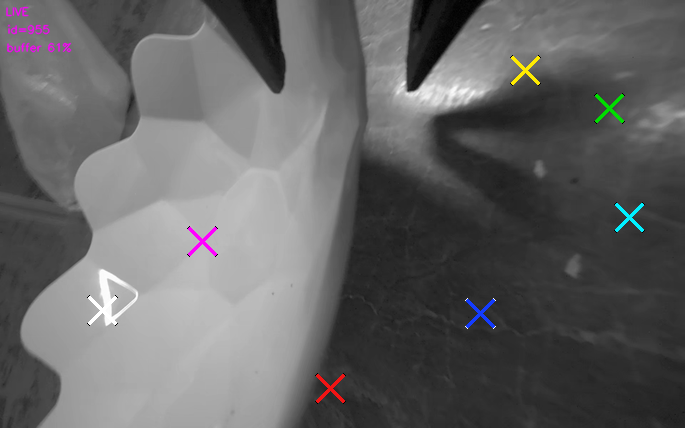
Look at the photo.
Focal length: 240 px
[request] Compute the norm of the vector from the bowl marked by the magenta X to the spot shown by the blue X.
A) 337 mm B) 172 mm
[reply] B)
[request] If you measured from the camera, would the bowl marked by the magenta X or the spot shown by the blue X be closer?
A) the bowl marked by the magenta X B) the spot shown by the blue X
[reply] B)
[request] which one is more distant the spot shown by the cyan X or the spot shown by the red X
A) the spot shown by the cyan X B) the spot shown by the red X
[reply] B)
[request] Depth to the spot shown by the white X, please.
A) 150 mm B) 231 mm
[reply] A)
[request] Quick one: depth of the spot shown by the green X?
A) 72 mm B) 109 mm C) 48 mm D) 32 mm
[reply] A)
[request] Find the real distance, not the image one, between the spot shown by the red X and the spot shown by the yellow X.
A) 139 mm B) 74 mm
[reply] A)
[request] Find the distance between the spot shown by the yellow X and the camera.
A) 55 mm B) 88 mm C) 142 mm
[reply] B)
